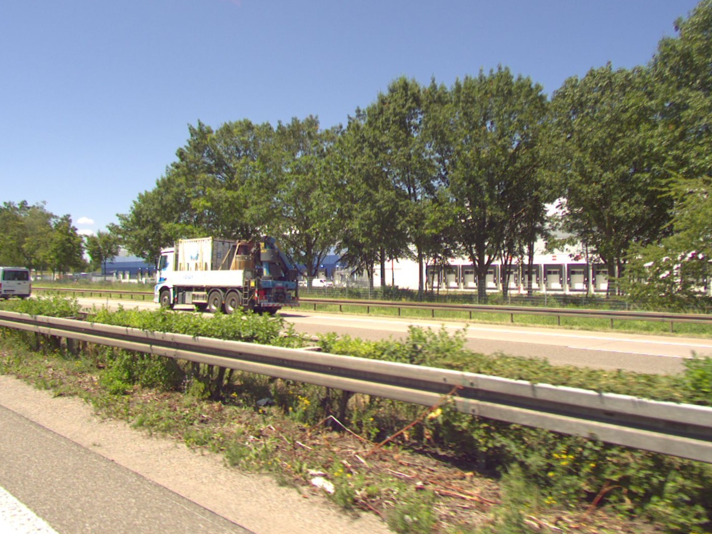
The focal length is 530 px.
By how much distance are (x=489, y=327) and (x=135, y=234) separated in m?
54.2

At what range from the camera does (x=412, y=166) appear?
42210 mm

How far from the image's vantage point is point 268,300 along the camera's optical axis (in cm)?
2278

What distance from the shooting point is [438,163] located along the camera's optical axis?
42.9 meters

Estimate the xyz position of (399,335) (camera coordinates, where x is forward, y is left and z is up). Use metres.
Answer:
(15.85, -1.29, -1.98)

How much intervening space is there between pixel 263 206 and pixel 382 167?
15.0m

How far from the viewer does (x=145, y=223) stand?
65.9m

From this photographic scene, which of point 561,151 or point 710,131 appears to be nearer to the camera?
point 710,131

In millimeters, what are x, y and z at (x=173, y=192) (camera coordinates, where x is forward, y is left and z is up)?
(63303, 22064, 8788)

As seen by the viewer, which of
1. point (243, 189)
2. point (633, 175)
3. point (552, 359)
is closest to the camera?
point (552, 359)

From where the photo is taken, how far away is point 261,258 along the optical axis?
23.8 m

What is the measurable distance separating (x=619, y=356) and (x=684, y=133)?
2376cm

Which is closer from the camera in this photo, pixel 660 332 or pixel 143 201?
pixel 660 332

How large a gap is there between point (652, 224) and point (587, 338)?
3497cm

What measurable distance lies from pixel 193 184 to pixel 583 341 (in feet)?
184

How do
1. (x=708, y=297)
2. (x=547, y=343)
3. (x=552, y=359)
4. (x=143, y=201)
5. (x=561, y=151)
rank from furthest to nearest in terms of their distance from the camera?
1. (x=143, y=201)
2. (x=561, y=151)
3. (x=708, y=297)
4. (x=547, y=343)
5. (x=552, y=359)

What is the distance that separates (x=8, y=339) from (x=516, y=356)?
397 inches

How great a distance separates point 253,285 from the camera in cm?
2328

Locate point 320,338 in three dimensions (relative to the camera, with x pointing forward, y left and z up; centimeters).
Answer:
(1423, 96, -185)

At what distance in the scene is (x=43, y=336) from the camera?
30.0 ft

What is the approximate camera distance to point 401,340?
566 inches

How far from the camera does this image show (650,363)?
422 inches

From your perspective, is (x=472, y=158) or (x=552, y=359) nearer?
(x=552, y=359)
